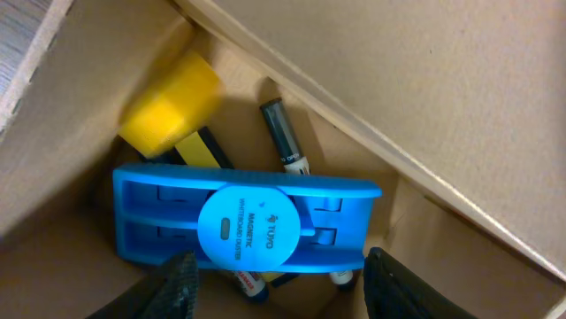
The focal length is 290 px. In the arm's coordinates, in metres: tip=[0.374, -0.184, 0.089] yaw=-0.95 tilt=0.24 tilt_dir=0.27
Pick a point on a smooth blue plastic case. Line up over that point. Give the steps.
Smooth blue plastic case: at (260, 221)
Where the gripper would land: (273, 202)
Gap right in the picture ~ -0.006 m
Gap up in the picture ~ -0.010 m
Picture right, in the arm's axes = (cos(yaw), sin(yaw)) = (cos(-0.95), sin(-0.95)) = (0.582, -0.813)
Picture up, in the arm's axes = (-sin(yaw), cos(yaw)) = (0.813, 0.582)
Move = gap right * picture right + gap up * picture up = -0.006 * (0.582, -0.813) + (-0.010) * (0.813, 0.582) = (-0.012, -0.001) m
Goal = tip + move = (0.374, -0.184) + (-0.012, -0.001) = (0.362, -0.185) m
Length of the move = sqrt((-0.012)**2 + (-0.001)**2) = 0.012 m
Lined up before moving (within 0.02 m)? 0.012 < 0.02, so yes
